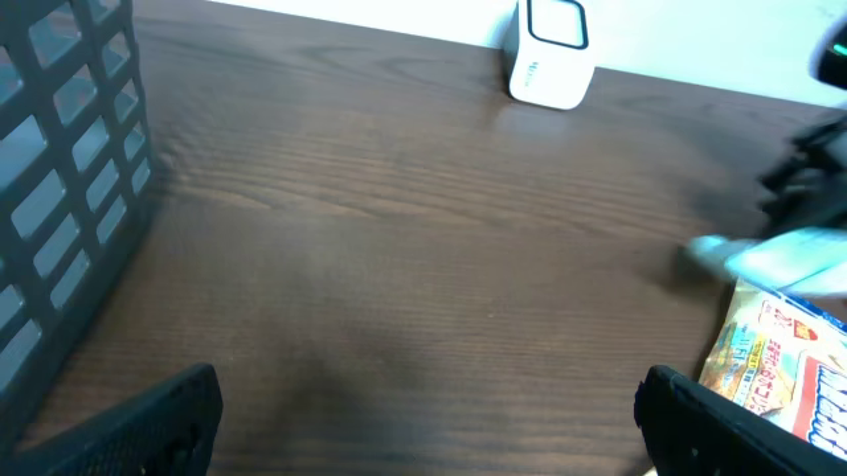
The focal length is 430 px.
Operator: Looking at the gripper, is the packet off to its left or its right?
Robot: right
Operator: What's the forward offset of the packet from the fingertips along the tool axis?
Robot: 13 centimeters
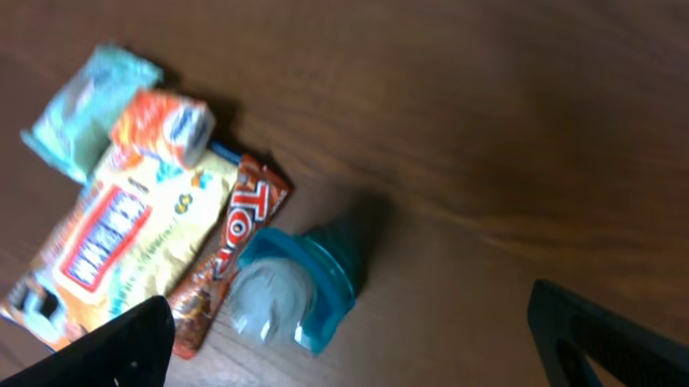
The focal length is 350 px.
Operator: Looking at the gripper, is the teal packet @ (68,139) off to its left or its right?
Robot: left
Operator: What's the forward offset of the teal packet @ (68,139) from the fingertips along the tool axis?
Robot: 22 centimeters
